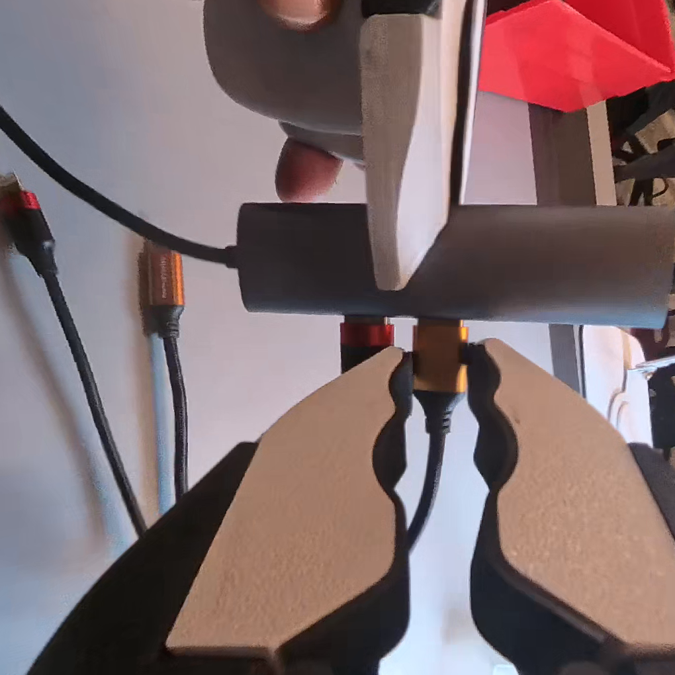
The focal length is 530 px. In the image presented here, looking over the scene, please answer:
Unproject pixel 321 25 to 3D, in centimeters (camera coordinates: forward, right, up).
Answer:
(11.9, -0.1, 6.3)

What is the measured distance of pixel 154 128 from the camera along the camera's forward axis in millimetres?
237

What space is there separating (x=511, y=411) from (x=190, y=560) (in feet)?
0.195

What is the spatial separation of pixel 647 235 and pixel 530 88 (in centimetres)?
36.5

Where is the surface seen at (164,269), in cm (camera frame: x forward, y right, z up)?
(21.9, -6.0, 2.3)

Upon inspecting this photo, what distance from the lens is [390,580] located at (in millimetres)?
68

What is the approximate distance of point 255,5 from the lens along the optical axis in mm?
128

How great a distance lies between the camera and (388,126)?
0.371 ft

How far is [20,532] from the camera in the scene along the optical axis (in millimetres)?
179

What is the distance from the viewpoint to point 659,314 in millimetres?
115

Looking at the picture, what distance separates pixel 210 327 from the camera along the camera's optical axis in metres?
0.233

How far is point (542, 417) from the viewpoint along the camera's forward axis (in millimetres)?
95

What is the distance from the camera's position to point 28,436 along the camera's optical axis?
0.612 ft

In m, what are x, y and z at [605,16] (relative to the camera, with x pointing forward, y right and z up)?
(0.482, 0.252, 0.295)
